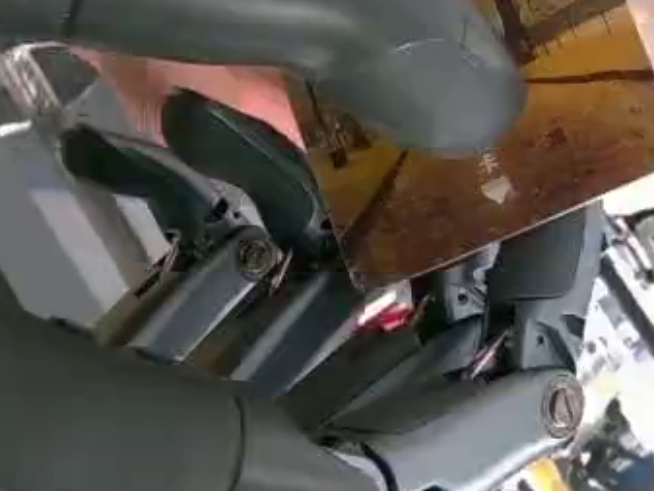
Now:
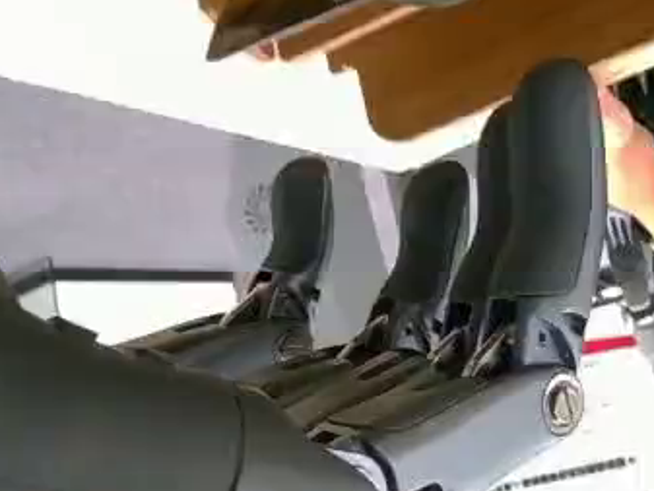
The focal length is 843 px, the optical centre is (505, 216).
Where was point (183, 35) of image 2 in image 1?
out of view
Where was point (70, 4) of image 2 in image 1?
out of view
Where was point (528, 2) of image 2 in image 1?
out of view
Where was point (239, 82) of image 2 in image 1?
out of view
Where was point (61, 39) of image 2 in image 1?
out of view
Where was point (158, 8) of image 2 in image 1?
out of view
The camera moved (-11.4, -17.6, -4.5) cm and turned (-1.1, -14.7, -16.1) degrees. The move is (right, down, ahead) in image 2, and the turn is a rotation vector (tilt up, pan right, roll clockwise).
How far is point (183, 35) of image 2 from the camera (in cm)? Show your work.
Same point in image 1: out of view, so can't triangulate
Depth ≈ 40.0 cm
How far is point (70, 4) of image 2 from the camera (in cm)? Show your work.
Same point in image 1: out of view, so can't triangulate
Depth ≈ 35.1 cm
